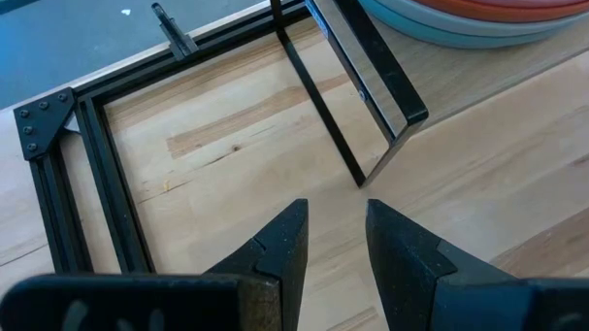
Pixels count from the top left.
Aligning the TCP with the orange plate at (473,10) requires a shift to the right.
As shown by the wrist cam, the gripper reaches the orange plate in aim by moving up.
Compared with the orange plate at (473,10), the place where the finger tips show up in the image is lower.
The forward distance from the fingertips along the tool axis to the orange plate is 6.5 centimeters.
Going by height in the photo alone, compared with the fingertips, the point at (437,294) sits lower.
